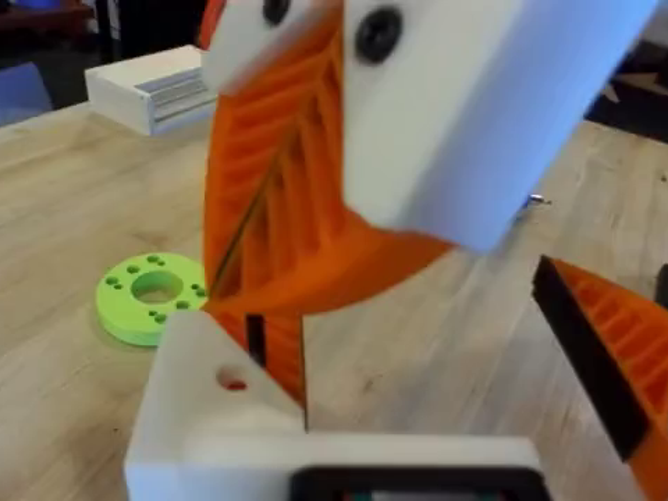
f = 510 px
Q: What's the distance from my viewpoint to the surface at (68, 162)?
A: Approximately 538 millimetres.
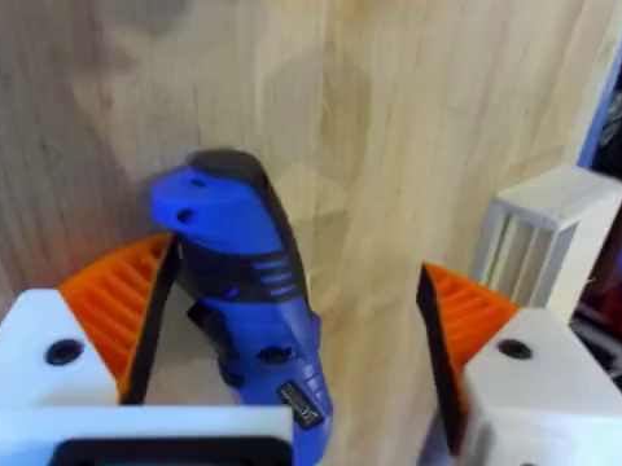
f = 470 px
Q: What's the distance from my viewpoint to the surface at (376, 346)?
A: Approximately 355 millimetres.
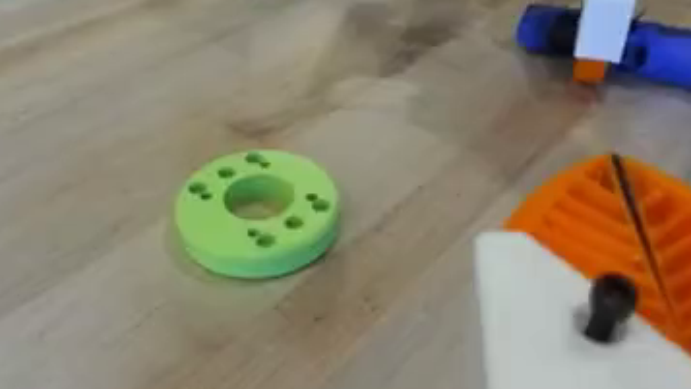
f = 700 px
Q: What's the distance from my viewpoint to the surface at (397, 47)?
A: Approximately 563 millimetres.
